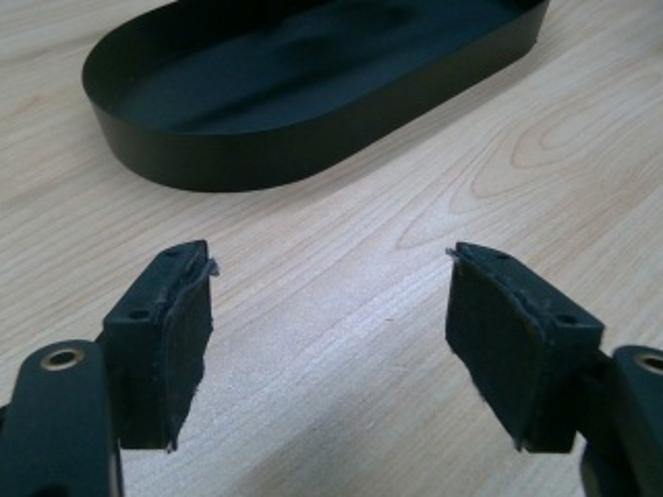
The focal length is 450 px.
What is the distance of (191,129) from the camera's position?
0.23 metres

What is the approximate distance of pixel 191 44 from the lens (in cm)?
27.7

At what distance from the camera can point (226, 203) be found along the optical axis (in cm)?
19.3

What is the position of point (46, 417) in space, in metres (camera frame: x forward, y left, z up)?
(0.054, 0.036, -0.022)

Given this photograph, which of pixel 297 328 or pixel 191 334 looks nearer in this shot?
pixel 191 334

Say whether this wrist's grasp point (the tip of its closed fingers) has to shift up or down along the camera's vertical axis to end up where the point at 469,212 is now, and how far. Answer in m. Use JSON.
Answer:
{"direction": "up", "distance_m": 0.022}

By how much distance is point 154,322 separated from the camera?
0.07 metres

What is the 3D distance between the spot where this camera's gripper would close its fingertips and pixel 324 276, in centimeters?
5.4

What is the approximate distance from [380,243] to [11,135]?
8.11 inches

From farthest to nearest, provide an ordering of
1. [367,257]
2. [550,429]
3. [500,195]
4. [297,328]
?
[500,195] → [367,257] → [297,328] → [550,429]

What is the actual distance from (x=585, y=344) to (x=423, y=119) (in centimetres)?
18.3

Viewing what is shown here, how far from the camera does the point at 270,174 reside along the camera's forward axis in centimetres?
19.4

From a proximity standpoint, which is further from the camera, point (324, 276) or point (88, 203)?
point (88, 203)

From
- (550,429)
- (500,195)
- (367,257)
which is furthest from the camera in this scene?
(500,195)

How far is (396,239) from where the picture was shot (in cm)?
18.1

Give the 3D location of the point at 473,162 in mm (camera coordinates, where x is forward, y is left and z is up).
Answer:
(213, -64, 39)

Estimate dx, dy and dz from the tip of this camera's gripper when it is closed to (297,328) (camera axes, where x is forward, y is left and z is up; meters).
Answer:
(0.039, 0.010, -0.020)

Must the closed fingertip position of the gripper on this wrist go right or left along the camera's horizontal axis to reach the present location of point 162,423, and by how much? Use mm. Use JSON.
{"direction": "left", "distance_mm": 27}

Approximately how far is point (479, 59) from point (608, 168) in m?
0.09

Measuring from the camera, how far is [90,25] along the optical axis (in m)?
0.32

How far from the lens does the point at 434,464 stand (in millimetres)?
126

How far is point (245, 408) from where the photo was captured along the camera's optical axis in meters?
0.13

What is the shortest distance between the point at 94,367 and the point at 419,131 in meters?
0.20

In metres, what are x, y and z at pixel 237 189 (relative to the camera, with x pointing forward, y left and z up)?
(0.196, 0.042, 0.026)

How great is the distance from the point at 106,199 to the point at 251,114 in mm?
87

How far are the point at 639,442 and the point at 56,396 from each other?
7.4cm

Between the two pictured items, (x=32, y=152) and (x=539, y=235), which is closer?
(x=539, y=235)
